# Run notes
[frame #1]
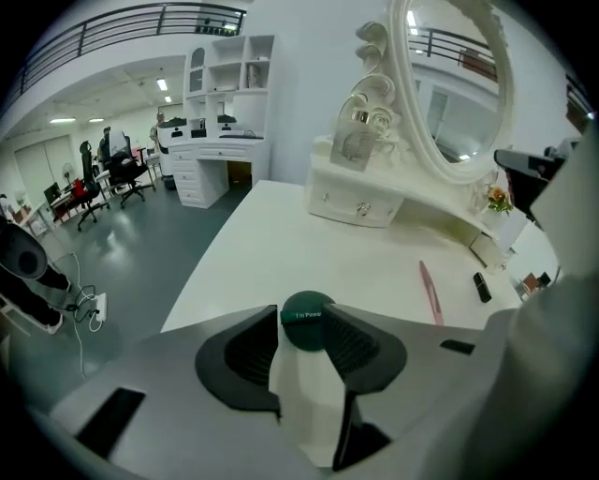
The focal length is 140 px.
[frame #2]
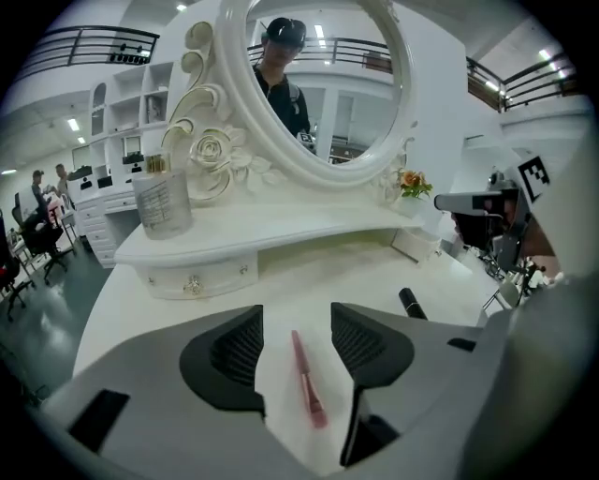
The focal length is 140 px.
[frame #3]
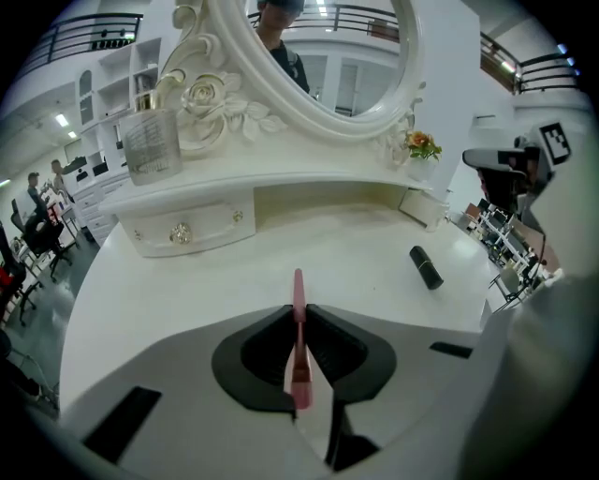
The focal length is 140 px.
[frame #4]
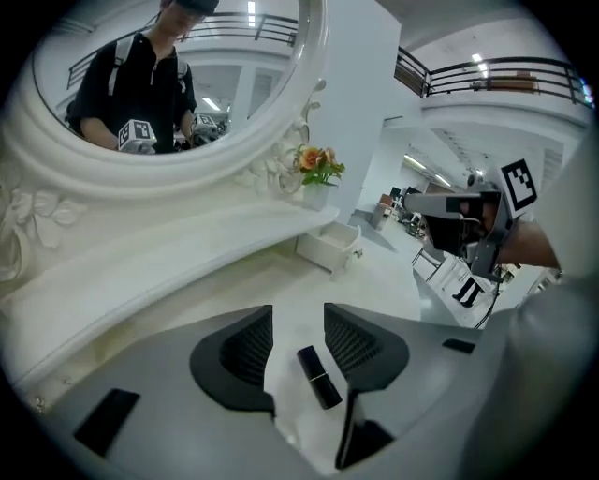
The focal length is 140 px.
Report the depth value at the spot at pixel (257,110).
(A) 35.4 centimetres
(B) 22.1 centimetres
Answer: (B)
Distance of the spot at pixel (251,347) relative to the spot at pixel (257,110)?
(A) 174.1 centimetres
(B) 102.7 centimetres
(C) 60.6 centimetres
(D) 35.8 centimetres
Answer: (D)
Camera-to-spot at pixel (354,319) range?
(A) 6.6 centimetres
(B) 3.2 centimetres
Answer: (A)
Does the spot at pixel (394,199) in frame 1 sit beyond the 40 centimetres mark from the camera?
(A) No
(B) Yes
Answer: (A)
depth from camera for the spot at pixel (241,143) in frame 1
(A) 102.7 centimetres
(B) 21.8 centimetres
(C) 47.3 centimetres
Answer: (A)
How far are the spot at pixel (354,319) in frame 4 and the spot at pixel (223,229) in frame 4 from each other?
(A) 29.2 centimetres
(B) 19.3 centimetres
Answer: (B)
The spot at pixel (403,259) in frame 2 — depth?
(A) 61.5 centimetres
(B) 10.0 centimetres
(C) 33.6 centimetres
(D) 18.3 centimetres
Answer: (C)
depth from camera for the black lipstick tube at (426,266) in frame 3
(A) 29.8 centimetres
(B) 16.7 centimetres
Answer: (B)
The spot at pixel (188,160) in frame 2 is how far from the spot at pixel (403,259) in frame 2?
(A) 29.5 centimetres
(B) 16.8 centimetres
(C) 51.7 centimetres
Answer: (C)
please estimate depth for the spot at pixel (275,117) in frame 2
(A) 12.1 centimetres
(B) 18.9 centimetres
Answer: (B)
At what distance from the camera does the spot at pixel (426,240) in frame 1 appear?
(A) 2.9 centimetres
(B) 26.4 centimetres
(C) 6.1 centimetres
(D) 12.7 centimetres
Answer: (B)
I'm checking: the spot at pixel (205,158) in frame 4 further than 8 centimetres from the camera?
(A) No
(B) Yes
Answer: (B)
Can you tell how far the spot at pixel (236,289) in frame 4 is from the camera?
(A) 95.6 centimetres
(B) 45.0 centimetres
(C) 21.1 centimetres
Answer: (C)
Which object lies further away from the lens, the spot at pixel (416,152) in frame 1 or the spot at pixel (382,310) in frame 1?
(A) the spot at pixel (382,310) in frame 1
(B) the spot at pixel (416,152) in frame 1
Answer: (B)
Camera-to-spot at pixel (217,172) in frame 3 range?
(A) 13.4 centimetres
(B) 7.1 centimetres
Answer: (A)
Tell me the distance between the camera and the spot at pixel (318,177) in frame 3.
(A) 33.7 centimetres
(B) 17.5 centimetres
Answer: (B)
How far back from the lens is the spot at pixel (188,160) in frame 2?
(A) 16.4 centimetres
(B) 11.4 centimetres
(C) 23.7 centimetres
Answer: (A)
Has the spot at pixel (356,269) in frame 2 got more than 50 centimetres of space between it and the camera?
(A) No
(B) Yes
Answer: (A)
